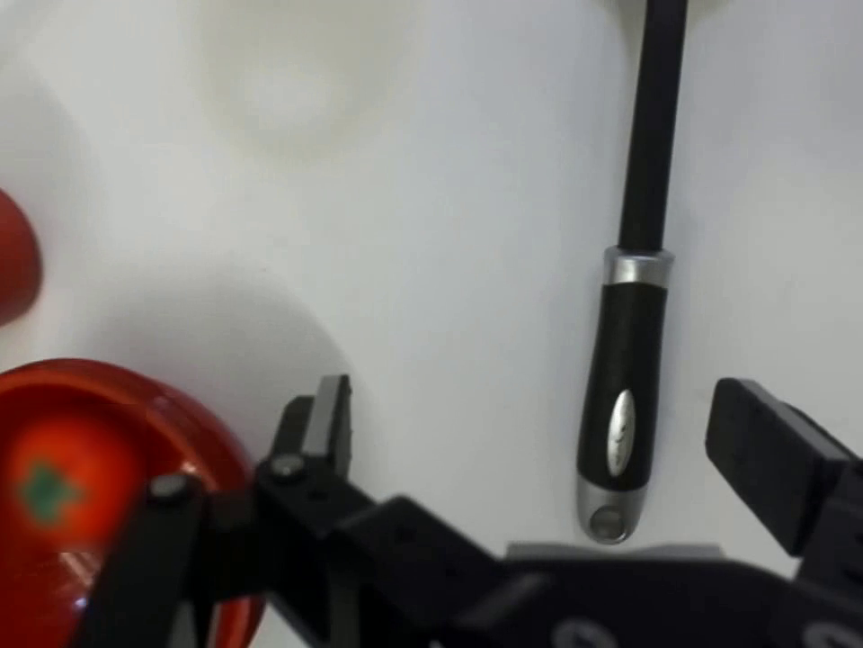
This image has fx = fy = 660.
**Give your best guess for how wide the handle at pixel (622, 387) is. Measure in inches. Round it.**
1in

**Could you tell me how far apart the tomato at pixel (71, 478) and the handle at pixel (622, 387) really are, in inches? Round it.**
9in

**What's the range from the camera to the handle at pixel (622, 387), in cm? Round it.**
26cm

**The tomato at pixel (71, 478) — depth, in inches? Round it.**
11in

